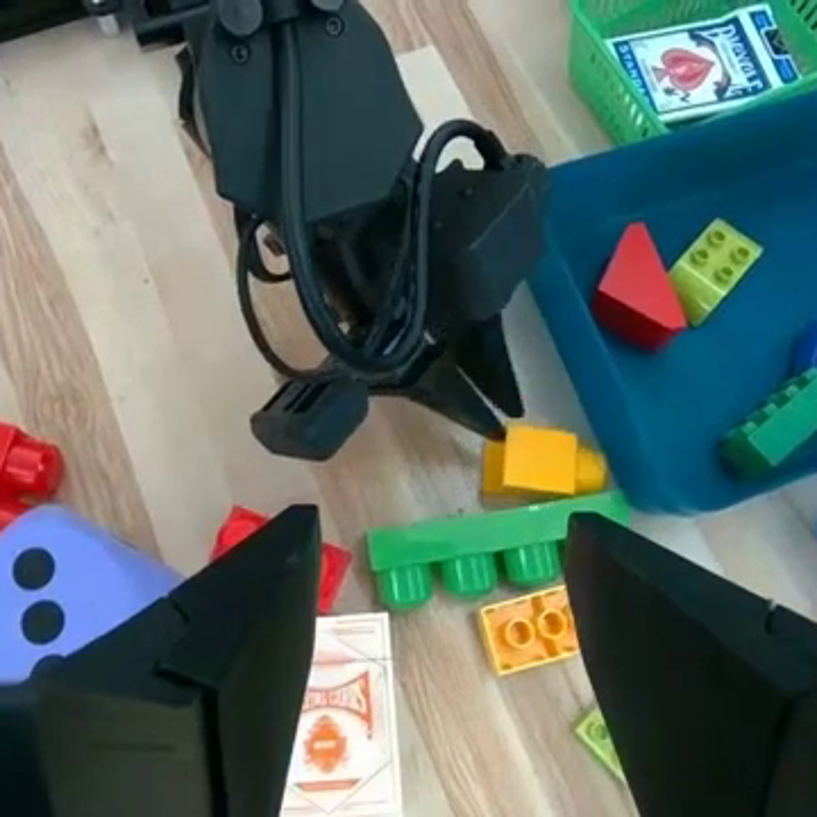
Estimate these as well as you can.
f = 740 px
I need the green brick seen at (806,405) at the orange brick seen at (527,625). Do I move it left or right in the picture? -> left
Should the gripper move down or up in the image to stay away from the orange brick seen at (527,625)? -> up
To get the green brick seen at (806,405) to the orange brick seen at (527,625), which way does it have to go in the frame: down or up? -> down
